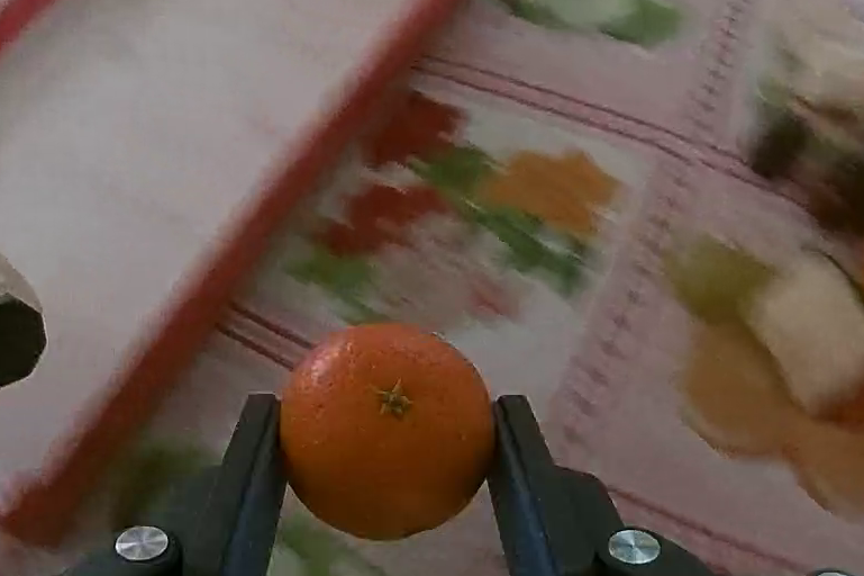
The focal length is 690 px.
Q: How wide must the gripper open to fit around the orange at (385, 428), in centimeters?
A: Approximately 3.3 centimeters
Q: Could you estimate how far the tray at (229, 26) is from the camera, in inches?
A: Approximately 11.4 inches
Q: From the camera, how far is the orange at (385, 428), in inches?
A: Approximately 3.9 inches
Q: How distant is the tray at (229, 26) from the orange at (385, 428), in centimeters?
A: Approximately 23.4 centimeters
